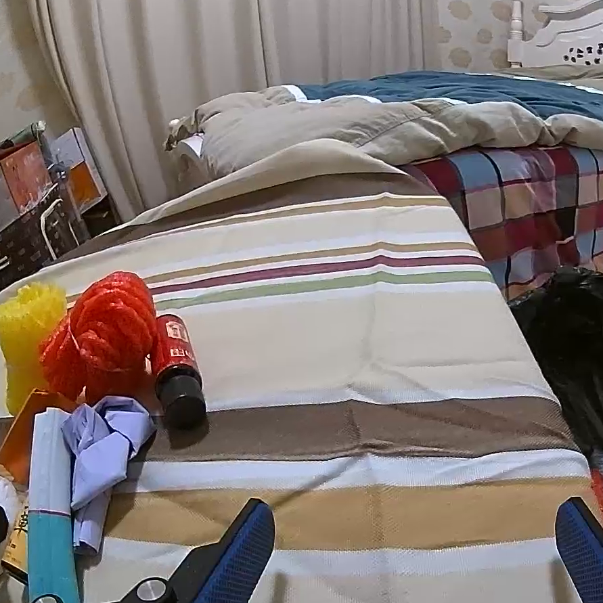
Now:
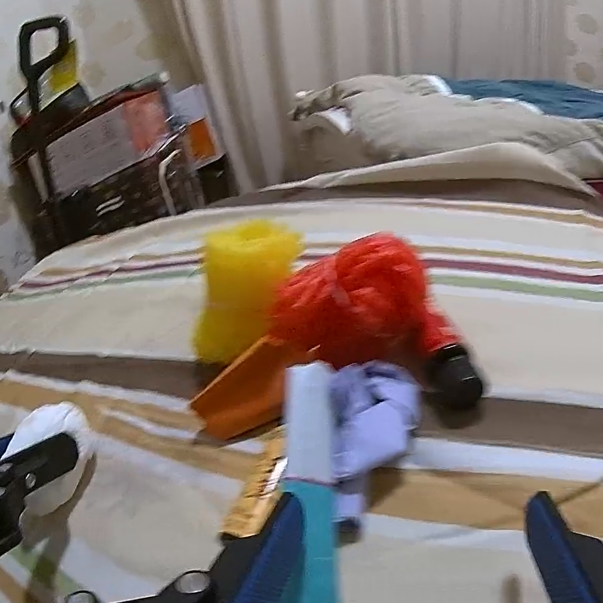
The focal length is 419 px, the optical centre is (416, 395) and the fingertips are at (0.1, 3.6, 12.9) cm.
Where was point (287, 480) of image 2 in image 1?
[30, 514]
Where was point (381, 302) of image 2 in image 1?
[99, 341]
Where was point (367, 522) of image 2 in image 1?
[103, 545]
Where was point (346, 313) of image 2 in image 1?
[80, 357]
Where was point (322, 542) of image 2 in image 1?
[63, 567]
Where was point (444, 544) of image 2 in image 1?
[157, 562]
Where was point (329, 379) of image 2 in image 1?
[61, 421]
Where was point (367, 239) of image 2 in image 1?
[95, 284]
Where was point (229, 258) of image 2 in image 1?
[11, 324]
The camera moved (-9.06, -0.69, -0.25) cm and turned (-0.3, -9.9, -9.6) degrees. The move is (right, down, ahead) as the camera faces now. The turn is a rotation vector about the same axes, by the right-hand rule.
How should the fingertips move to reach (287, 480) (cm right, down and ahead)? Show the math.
Same point in image 1: (30, 514)
Lens distortion: too large to triangulate
Estimated depth ≈ 12.9 cm
Right of the camera ≈ -4.2 cm
Down from the camera ≈ 2.7 cm
Offset = (right, down, depth) - fingertips = (-4.2, 2.7, 12.9) - (0.1, 3.6, 12.9) = (-4.3, -0.9, 0.0) cm
Is that point where the fingertips would close? maybe
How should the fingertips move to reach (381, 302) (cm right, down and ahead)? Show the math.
Same point in image 1: (99, 341)
Lens distortion: too large to triangulate
Estimated depth ≈ 16.5 cm
Right of the camera = (x - centre x) · depth / focal length = (381 - 416) · 16.5 / 419 = -1.4 cm
Down from the camera = (y - centre y) · depth / focal length = (302 - 395) · 16.5 / 419 = -3.7 cm
Offset = (right, down, depth) - fingertips = (-1.4, -3.7, 16.5) - (0.1, 3.6, 12.9) = (-1.5, -7.3, 3.6) cm
Is that point where the fingertips would close? no
